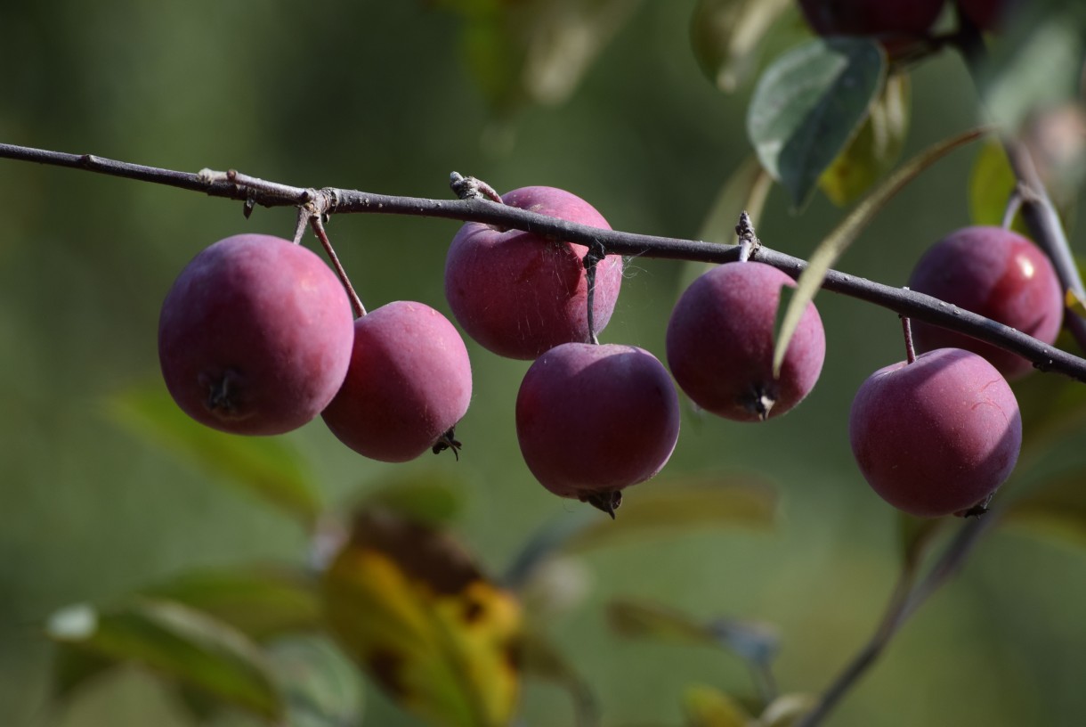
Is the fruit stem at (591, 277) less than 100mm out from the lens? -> no
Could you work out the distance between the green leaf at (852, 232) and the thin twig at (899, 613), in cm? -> 14.4
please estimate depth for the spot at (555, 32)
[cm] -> 45.4
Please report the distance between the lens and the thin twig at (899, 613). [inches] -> 14.8
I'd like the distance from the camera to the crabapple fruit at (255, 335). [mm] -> 263
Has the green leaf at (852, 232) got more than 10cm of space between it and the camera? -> yes
